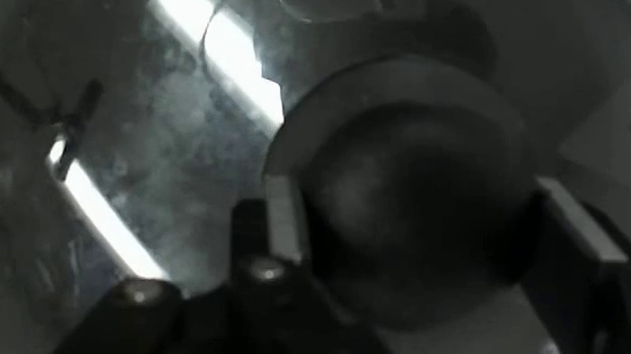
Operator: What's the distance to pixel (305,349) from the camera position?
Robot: Maybe 10.1 cm.
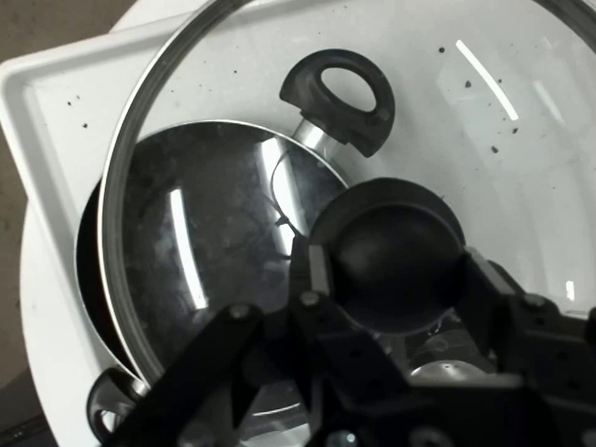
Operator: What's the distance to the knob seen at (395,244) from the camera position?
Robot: Maybe 15.4 cm.
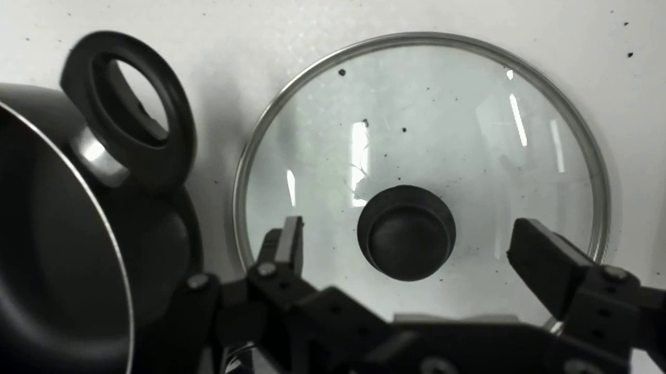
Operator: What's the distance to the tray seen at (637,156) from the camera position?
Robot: Maybe 24.2 cm.
